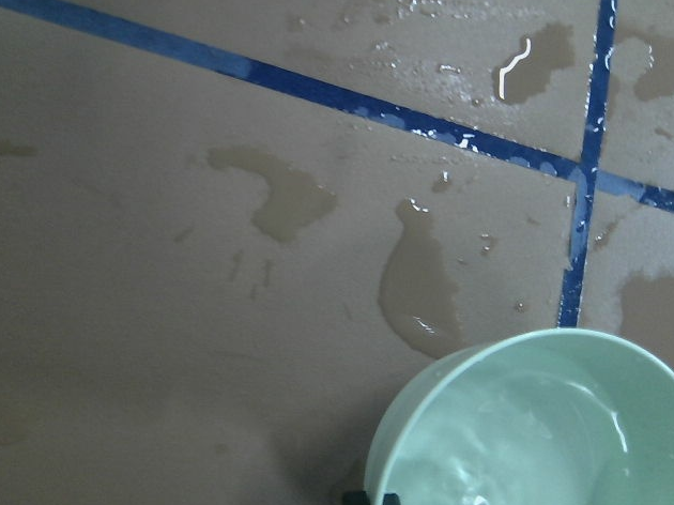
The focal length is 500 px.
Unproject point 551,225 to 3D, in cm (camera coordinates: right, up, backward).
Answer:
(9.8, 1.2, -22.7)

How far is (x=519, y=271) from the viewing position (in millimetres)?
221

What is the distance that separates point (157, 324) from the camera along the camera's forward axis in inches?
7.28

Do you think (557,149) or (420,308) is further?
(557,149)

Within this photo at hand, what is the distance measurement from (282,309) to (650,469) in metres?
0.156

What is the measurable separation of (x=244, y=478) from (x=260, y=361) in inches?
1.73

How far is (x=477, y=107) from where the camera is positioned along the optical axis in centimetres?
22.3

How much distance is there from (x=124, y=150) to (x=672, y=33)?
0.269 m

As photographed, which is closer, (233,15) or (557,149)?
(233,15)

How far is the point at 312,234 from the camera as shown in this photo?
7.92 inches

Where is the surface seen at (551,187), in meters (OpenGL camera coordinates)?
(0.098, 0.030, -0.228)

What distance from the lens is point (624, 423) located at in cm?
19.6

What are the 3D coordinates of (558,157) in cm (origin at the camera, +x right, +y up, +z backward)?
(10.3, 4.4, -23.1)

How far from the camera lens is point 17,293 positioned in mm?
175

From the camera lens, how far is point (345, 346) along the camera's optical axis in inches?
7.88

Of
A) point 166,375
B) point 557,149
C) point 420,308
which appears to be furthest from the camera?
point 557,149

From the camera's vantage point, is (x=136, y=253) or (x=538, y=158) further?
(x=538, y=158)

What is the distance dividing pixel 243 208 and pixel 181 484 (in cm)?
10.6

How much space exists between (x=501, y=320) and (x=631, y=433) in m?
0.065

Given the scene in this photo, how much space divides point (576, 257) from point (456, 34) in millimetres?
115

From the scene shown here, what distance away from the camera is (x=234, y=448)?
7.37 inches

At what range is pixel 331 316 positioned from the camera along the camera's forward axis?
200 millimetres

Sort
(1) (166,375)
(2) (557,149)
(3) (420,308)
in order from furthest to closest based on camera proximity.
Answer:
(2) (557,149) > (3) (420,308) > (1) (166,375)
